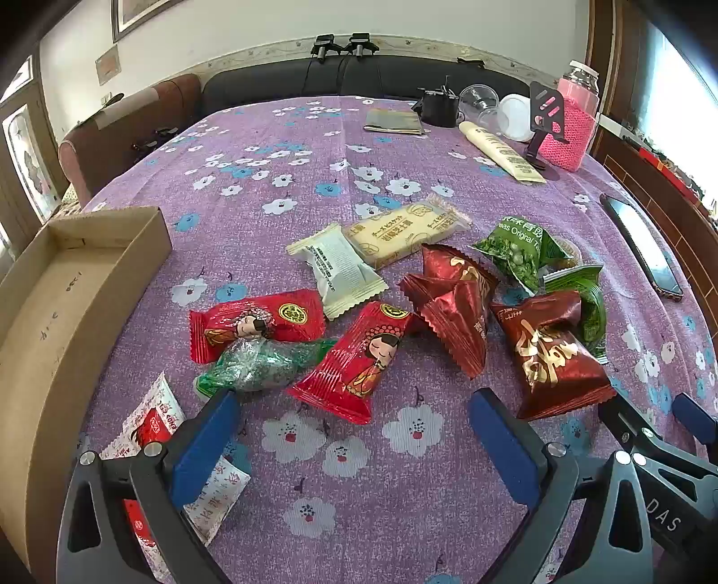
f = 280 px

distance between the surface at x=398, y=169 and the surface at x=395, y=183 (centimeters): 3.1
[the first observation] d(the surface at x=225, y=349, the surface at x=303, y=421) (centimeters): 4.7
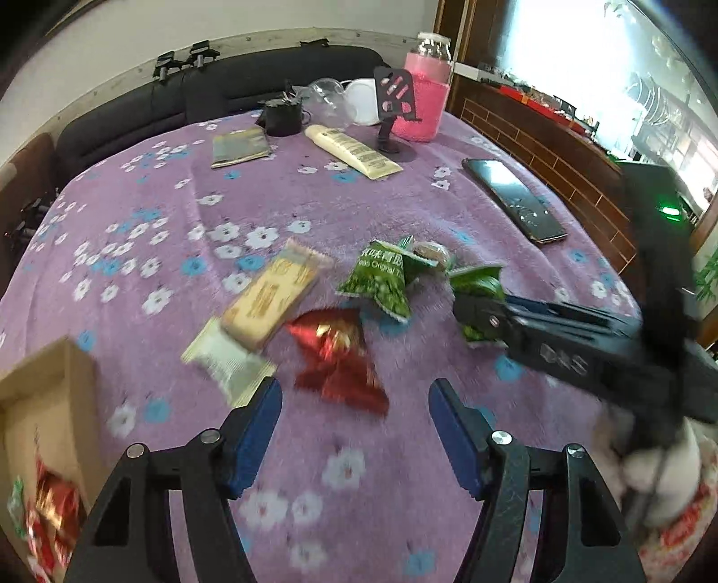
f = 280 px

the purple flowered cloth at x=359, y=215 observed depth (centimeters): 24.4
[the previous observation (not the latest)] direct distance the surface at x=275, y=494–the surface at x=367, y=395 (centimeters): 5.6
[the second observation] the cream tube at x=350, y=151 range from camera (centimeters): 28.9
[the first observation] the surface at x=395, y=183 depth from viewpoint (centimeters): 21.5
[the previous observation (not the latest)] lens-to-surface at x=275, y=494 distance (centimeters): 8.9
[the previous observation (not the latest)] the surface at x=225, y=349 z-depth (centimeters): 11.2
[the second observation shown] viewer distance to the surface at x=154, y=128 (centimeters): 79.0
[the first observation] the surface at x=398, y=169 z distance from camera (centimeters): 23.3
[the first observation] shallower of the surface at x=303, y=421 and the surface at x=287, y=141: surface at x=303, y=421
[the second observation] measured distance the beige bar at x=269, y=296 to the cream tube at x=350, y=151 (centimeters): 21.9
